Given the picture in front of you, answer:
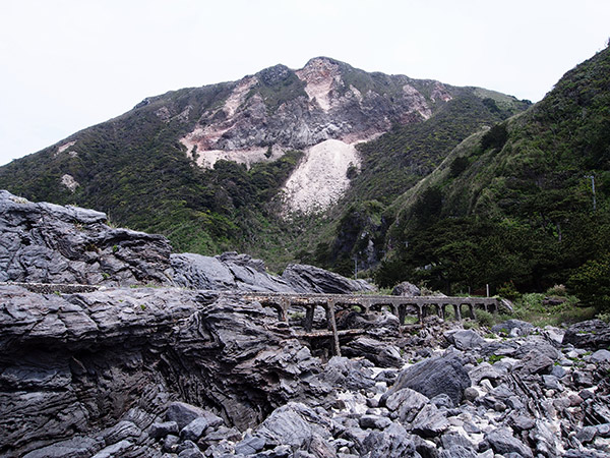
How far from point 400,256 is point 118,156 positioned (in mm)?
68089

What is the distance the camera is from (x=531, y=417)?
24.6 ft

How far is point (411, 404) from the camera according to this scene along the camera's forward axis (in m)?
8.34

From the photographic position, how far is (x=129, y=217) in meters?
54.9

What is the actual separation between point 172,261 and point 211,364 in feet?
58.2

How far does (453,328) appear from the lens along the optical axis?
2092cm

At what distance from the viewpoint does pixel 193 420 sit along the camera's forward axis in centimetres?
816

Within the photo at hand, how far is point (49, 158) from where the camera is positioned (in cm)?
7550

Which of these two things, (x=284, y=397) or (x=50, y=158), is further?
(x=50, y=158)

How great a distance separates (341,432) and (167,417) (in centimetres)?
441

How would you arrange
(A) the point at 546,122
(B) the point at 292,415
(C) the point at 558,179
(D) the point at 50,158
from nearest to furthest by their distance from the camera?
(B) the point at 292,415 < (C) the point at 558,179 < (A) the point at 546,122 < (D) the point at 50,158

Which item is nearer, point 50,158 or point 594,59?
point 594,59

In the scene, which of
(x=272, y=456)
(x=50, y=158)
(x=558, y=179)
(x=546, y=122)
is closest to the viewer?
(x=272, y=456)

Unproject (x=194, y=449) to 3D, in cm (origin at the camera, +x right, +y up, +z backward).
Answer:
(-228, -454, -711)

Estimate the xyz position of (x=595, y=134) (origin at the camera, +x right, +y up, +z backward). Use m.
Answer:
(31.74, 10.28, -37.66)

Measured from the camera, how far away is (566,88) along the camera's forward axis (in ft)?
153

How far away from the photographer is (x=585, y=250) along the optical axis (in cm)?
2495

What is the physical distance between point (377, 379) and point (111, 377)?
818cm

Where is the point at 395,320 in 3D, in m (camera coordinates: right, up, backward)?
(4.95, -4.95, -18.75)

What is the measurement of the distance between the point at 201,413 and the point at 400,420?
4.78 meters

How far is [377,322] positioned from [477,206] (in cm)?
2870

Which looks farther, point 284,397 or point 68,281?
point 68,281

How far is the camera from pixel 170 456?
7.10 m
